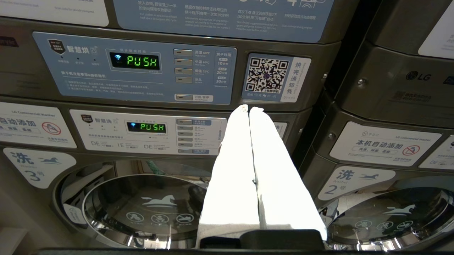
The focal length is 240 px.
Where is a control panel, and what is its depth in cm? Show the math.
Pixel: (134, 67)
Edge pixels: (46, 63), (233, 78)
Size in pixels = √((233 - 46)² + (78 - 63)²) = 188 px
Actual size ≈ 28.0 cm
Depth = focal length · actual size / size in pixels = 240 · 28.0 / 188 = 35.7 cm
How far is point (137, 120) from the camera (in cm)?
42.4
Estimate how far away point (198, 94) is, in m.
0.391
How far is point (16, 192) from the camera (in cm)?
61.8
